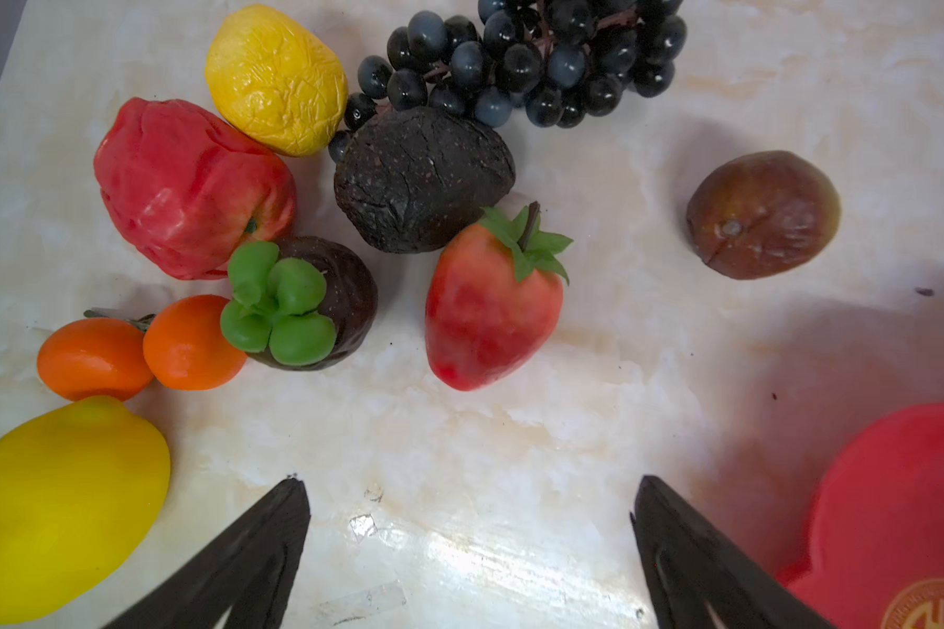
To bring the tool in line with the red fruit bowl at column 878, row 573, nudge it right.
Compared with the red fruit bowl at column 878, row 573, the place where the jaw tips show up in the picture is higher.
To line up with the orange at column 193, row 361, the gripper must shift left.
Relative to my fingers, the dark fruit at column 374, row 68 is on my left.
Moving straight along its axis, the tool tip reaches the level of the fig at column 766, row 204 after 8 cm.
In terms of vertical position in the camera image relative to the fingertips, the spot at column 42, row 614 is further down.
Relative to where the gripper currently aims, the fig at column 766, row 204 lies 12 cm to the right and 6 cm up.
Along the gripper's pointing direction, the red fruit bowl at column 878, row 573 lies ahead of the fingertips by 1 cm.
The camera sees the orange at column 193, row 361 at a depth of 16 cm.
